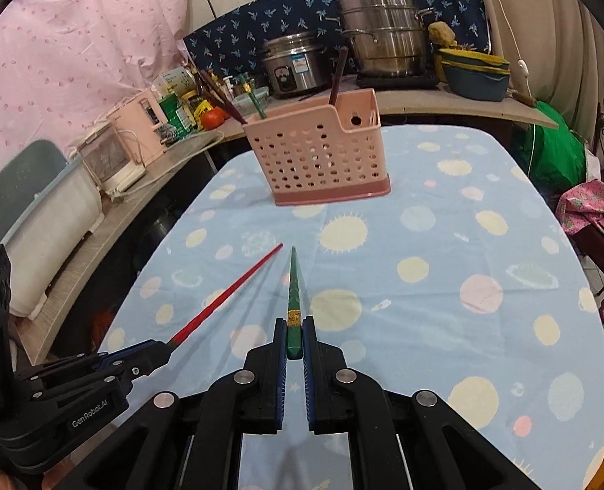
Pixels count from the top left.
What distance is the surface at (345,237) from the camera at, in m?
From the look of it, the surface at (345,237) is 0.322 m from the camera.
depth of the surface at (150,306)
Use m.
The depth at the surface at (150,306) is 0.337 m.
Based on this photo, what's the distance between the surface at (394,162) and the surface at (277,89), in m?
The 3D distance between the surface at (394,162) and the surface at (277,89) comes to 0.703 m.
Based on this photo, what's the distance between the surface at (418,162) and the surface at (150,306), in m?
The distance from the surface at (418,162) to the surface at (150,306) is 0.496 m.
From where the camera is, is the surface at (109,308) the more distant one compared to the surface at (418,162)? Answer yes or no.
Yes
